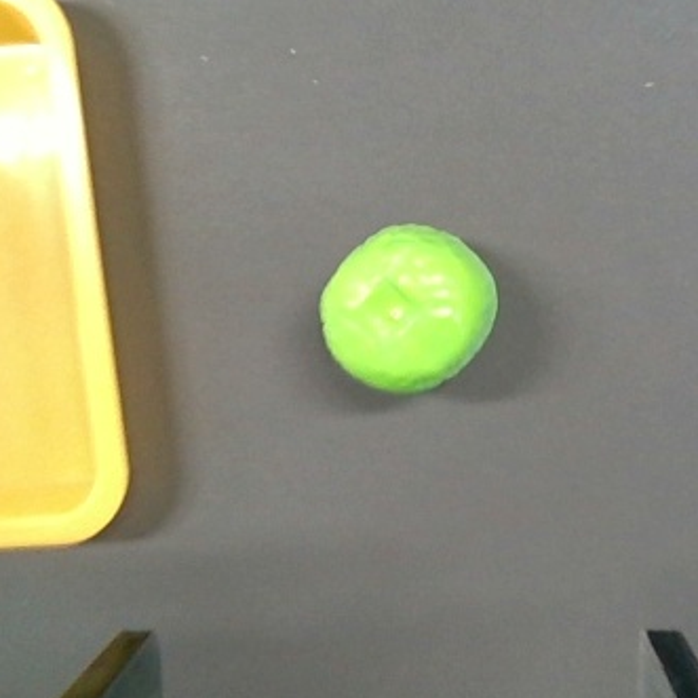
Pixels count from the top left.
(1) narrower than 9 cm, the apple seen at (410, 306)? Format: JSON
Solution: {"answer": true}
